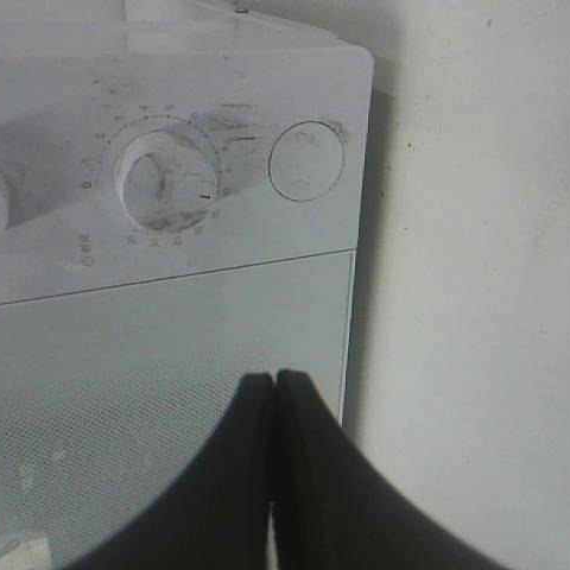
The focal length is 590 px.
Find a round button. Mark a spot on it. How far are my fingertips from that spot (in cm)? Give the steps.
Where the fingertips would meet: pixel (272, 415), depth: about 12.0 cm
Round button: pixel (308, 157), depth: about 25.9 cm
Forward = object depth - fingertip depth = 25.9 - 12.0 = 13.9 cm
Right of the fingertips: about 1.6 cm
Down from the fingertips: about -7.7 cm
Straight-line distance = sqrt(forward^2 + right^2 + down^2) = sqrt(13.9^2 + 1.6^2 + (-7.7)^2) = 16.0 cm
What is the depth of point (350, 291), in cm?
30.2
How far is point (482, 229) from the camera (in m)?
0.226
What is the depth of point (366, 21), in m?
0.289
